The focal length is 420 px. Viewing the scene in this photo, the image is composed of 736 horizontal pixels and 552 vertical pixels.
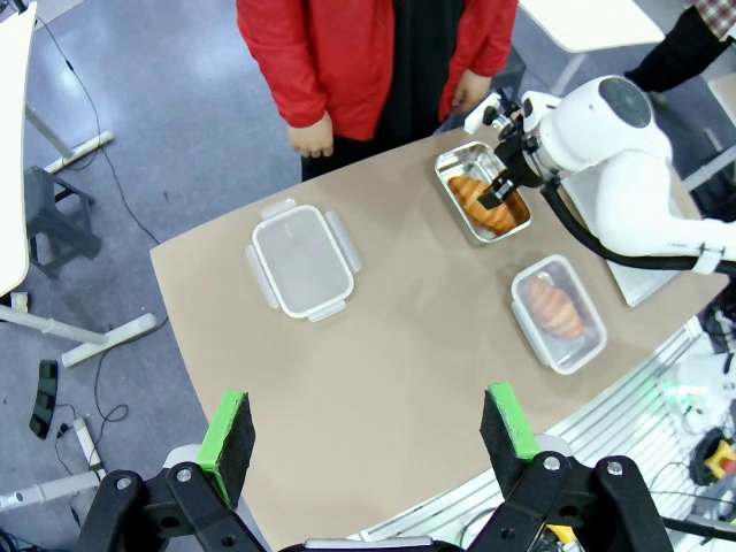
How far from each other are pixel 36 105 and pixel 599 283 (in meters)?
2.821

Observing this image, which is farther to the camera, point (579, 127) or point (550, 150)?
point (550, 150)

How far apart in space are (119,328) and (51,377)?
18.21 inches

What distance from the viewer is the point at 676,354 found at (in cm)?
86.2

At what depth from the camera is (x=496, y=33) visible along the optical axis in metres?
0.685

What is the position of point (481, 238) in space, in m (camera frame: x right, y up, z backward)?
(0.195, 0.075, -0.699)

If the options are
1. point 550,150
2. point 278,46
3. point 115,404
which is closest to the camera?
point 550,150

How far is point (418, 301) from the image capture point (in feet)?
2.325

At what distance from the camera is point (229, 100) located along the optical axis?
1.808 m

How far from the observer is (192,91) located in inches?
71.32

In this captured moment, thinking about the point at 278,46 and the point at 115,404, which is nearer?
the point at 278,46

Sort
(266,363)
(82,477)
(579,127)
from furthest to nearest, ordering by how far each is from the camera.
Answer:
1. (82,477)
2. (266,363)
3. (579,127)

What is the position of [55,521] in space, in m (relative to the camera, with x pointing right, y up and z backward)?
(-1.382, -1.060, -1.240)

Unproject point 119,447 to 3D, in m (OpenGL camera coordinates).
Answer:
(-1.027, -0.684, -1.413)

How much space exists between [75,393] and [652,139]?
79.68 inches

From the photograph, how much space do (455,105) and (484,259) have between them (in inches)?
16.73

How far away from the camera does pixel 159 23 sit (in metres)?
1.932

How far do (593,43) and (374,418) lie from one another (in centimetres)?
116.5

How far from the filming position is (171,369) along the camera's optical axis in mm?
1520

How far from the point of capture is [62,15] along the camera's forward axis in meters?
1.960

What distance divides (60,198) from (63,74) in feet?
3.461

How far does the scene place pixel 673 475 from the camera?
0.779 metres

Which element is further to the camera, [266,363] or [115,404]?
[115,404]
